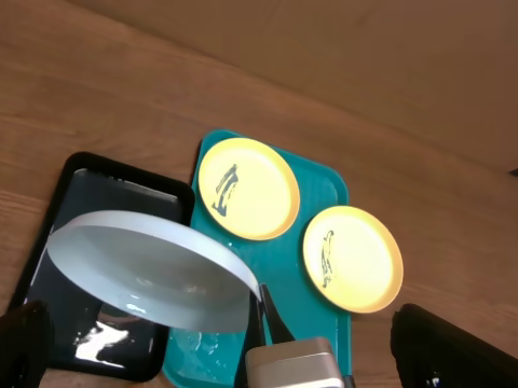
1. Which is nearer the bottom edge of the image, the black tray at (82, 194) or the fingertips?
the fingertips
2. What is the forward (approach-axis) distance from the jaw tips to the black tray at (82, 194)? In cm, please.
37.4 cm
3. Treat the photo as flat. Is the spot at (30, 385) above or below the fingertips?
below
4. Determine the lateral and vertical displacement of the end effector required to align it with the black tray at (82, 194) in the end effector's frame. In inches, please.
left: 7.9 in, then down: 5.7 in
